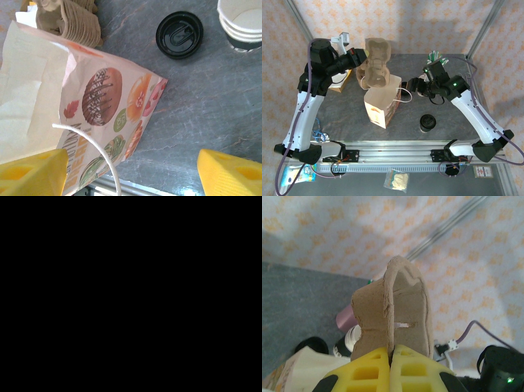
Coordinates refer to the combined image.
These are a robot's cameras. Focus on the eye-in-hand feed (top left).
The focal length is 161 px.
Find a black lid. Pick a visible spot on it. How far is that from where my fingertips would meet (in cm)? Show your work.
Where the fingertips would meet: pixel (133, 156), depth ≈ 9.3 cm
Black lid: pixel (179, 28), depth ≈ 32.6 cm
Ahead = object depth - fingertip depth = 32.6 - 9.3 = 23.3 cm
Right of the fingertips ≈ 9.6 cm
Down from the fingertips ≈ -17.5 cm
Straight-line distance = √(ahead² + right² + down²) = √(23.3² + 9.6² + (-17.5)²) = 30.7 cm
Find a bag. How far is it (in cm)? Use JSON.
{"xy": [102, 94], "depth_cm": 18.5}
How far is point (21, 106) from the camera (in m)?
0.236
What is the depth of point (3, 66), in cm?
19.9
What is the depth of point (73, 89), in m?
0.149
